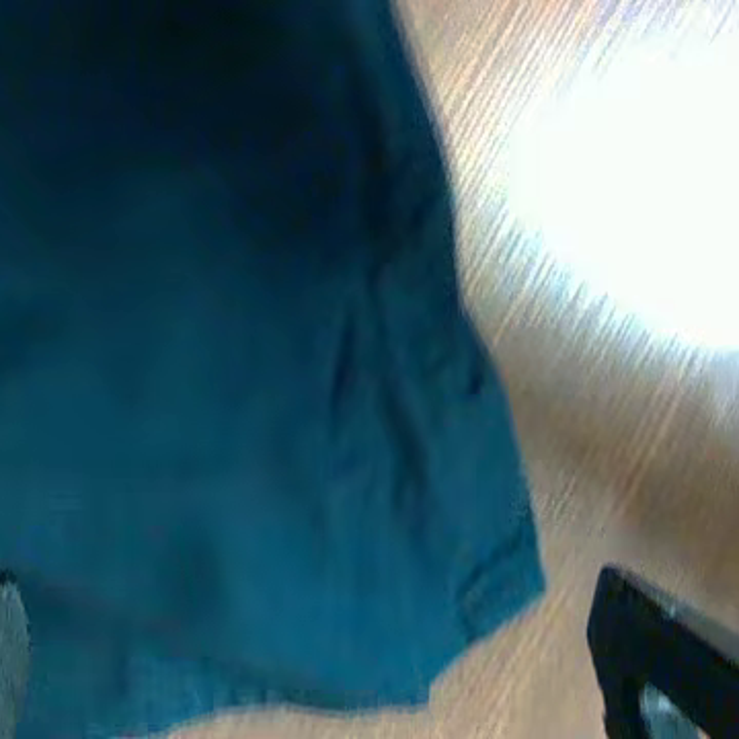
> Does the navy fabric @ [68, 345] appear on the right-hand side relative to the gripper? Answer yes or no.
no
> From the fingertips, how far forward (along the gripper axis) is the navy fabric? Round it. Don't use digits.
ten centimetres
